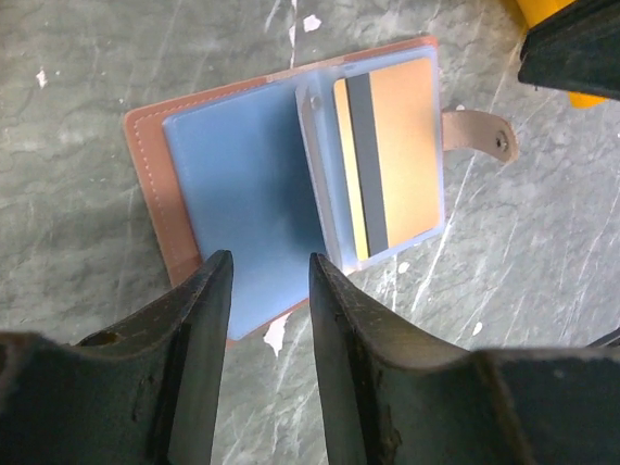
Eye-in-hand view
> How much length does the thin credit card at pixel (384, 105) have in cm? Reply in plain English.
About 8.6 cm.
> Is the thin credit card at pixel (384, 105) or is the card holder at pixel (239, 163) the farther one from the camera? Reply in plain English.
The more distant is the thin credit card.
